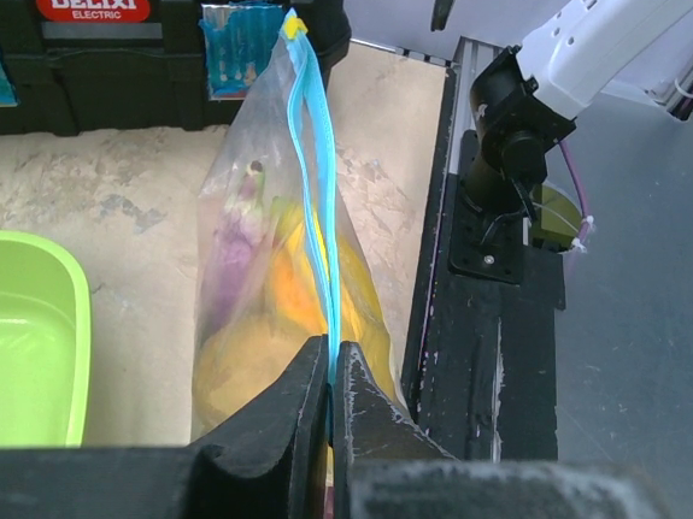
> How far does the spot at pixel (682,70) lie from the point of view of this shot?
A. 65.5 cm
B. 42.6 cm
A.
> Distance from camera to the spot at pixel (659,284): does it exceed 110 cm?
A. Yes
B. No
B.
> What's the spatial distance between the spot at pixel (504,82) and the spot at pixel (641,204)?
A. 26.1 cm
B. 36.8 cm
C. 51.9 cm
A.
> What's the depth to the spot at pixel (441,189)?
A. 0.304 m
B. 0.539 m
B.
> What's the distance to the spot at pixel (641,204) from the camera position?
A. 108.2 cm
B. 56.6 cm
B.
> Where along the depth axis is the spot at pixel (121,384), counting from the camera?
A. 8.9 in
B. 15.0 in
B.
